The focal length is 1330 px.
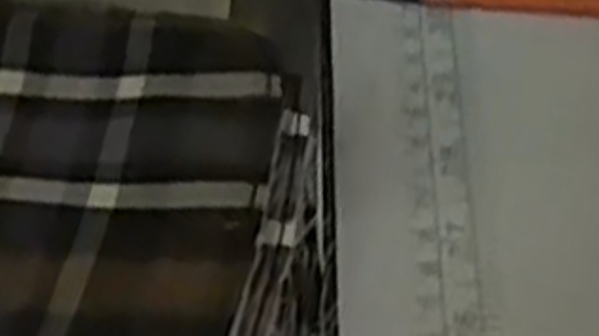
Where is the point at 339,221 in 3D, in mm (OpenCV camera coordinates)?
(10, 13, 331)

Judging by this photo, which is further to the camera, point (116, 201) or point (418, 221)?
point (418, 221)

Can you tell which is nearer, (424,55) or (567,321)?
(567,321)

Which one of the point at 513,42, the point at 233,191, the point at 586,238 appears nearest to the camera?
the point at 233,191

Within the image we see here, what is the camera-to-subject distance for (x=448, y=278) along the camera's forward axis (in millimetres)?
322

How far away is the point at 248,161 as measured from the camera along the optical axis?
0.283m

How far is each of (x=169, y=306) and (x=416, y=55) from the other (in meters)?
0.122

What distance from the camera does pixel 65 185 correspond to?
11.39 inches

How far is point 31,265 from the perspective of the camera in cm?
28.2

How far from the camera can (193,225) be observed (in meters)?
0.278

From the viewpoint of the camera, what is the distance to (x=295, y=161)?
0.283m

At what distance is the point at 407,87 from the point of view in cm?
35.4

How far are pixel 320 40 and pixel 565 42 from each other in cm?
6.8

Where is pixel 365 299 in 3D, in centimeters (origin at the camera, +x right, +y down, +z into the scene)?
(1.6, 3.2, 32.0)

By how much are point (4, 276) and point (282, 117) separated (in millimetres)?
66

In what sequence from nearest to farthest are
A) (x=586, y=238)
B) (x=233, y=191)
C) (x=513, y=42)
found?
(x=233, y=191)
(x=586, y=238)
(x=513, y=42)

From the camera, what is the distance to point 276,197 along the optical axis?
27.8 cm

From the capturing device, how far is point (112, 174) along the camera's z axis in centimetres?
28.9

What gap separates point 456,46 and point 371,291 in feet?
0.255

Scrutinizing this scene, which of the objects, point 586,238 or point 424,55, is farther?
point 424,55

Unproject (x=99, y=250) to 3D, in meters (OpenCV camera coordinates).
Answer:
(-0.041, 0.017, 0.280)

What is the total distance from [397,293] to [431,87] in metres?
0.062

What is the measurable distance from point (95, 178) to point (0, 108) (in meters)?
0.031
